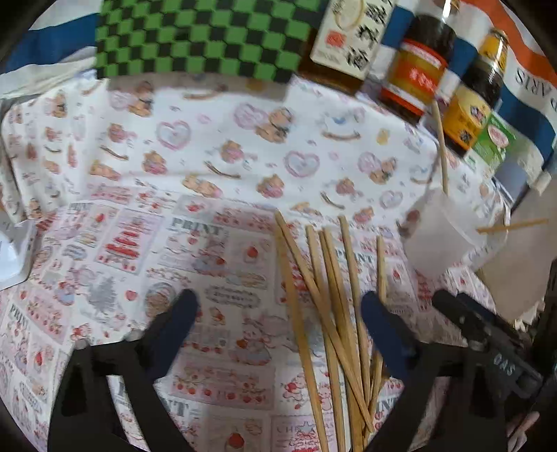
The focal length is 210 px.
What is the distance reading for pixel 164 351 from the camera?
0.210 ft

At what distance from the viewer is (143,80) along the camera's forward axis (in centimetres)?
12.6

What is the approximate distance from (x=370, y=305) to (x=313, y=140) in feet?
0.512

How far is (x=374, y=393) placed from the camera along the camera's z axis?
0.129m

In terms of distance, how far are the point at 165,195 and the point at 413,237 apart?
0.323 m

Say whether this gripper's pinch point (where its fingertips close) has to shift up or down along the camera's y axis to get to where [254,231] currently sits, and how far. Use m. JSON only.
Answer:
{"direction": "up", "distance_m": 0.035}

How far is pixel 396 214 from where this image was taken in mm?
270

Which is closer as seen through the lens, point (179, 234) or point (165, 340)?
point (165, 340)

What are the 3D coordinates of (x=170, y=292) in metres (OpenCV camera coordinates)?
(-0.087, 0.049, 0.154)

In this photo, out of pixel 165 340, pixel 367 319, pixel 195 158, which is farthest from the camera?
pixel 195 158

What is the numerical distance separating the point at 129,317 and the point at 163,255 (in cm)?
6.6

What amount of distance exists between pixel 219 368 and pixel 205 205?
166 millimetres

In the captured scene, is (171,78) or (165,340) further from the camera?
(171,78)

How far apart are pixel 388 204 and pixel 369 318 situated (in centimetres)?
20.4

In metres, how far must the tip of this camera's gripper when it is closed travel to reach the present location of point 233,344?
0.059

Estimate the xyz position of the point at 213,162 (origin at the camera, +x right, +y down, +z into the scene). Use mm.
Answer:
(-65, -71, 204)

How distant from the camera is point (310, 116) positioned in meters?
0.171

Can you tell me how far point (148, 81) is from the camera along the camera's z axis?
5.04 inches

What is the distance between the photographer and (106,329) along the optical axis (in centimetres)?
11.3

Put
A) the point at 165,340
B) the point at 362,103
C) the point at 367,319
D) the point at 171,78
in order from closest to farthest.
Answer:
the point at 165,340
the point at 367,319
the point at 171,78
the point at 362,103

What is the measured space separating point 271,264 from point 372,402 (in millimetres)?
161

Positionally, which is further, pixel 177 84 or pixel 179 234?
pixel 179 234

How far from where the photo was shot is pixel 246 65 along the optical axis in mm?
117

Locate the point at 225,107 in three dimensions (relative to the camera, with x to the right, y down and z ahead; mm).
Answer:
(-45, -108, 160)

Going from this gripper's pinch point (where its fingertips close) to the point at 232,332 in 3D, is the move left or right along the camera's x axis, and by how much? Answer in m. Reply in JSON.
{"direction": "left", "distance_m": 0.033}

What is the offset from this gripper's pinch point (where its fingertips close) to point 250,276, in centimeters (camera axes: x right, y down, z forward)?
(-2.3, 0.5, 5.5)

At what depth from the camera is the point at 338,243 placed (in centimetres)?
24.2
